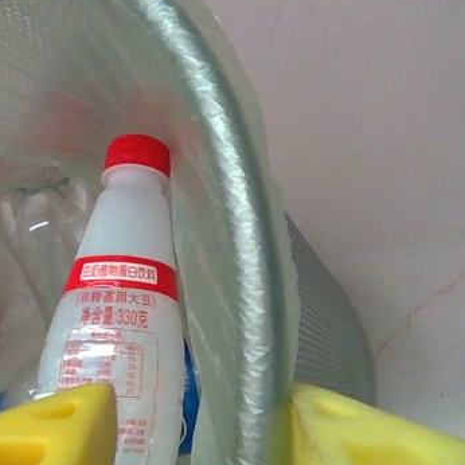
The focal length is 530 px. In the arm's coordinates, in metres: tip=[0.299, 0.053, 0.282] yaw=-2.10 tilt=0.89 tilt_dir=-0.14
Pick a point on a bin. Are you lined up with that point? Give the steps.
Bin: at (225, 180)
Going straight down, the gripper lands at: (382, 405)
Error right in the picture ≈ 0.010 m, ignoring height (the point only appears left of the landing spot because of the viewpoint)
Error up in the picture ≈ 0.039 m
Picture right, in the arm's axes = (cos(yaw), sin(yaw)) = (cos(-2.10), sin(-2.10)) = (-0.505, -0.863)
Picture up, in the arm's axes = (-sin(yaw), cos(yaw)) = (0.863, -0.505)
Move = error right × picture right + error up × picture up = 0.010 × (-0.505, -0.863) + 0.039 × (0.863, -0.505) = (0.029, -0.028) m
Goal = tip + move = (0.299, 0.053) + (0.029, -0.028) = (0.328, 0.025) m
Length of the move = √(0.029² + (-0.028)²) = 0.040 m
Lined up (within 0.02 m)? 0.040 ≥ 0.02, so no
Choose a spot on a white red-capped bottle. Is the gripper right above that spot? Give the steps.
White red-capped bottle: at (113, 301)
Going straight down, the gripper lands at: (382, 405)
Error right in the picture ≈ -0.068 m
Error up in the picture ≈ 0.037 m
Picture right, in the arm's axes = (cos(yaw), sin(yaw)) = (cos(-2.10), sin(-2.10)) = (-0.505, -0.863)
Picture up, in the arm's axes = (-sin(yaw), cos(yaw)) = (0.863, -0.505)
Move = error right × picture right + error up × picture up = -0.068 × (-0.505, -0.863) + 0.037 × (0.863, -0.505) = (0.066, 0.040) m
Goal = tip + move = (0.299, 0.053) + (0.066, 0.040) = (0.365, 0.093) m
Length of the move = √(0.066² + 0.040²) = 0.077 m
Lined up (within 0.02 m)? 0.077 ≥ 0.02, so no
